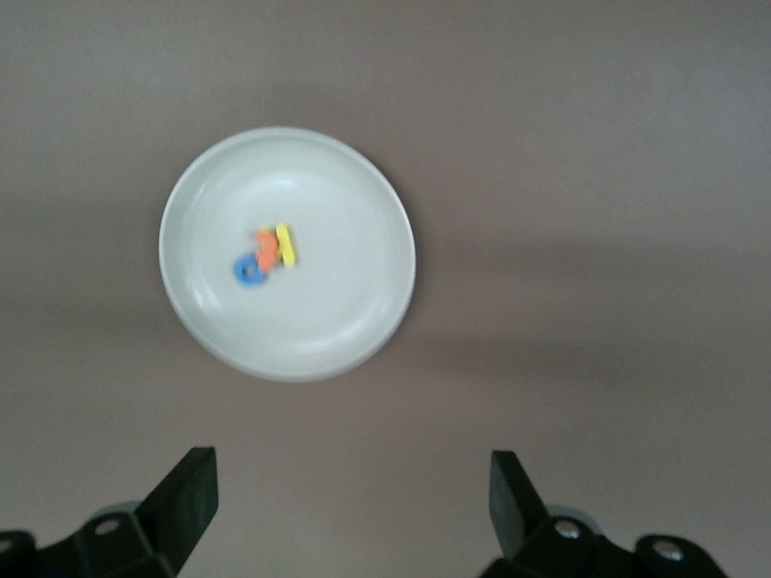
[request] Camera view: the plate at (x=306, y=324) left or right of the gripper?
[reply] Left
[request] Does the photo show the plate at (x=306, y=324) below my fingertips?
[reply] No
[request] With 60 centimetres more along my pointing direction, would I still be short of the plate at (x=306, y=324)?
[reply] No
